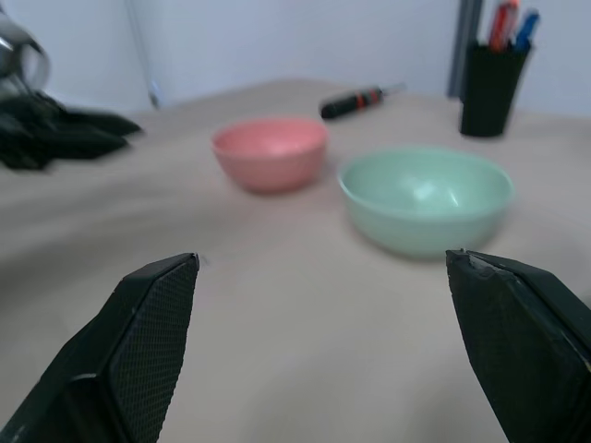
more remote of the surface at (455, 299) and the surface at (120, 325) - The surface at (455, 299).
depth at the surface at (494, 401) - 0.08 meters.
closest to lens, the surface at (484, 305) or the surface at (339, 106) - The surface at (484, 305).
